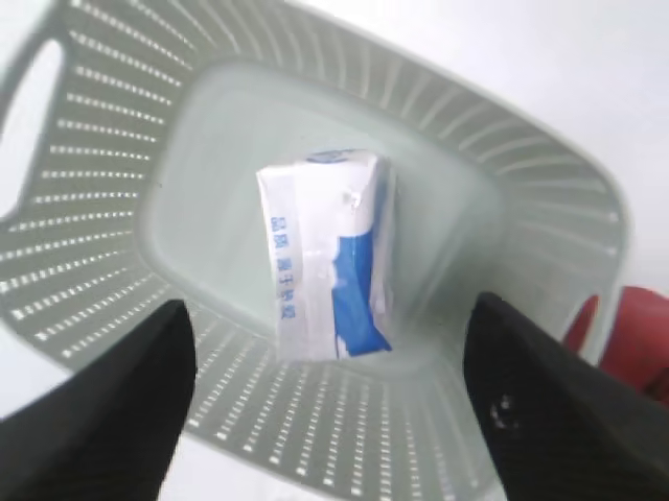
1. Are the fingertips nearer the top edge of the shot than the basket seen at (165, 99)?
No.
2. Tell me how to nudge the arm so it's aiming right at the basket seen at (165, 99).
Left by 79 millimetres / up by 27 millimetres.
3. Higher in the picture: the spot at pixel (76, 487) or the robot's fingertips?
The robot's fingertips.
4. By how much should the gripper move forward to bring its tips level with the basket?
163 millimetres.
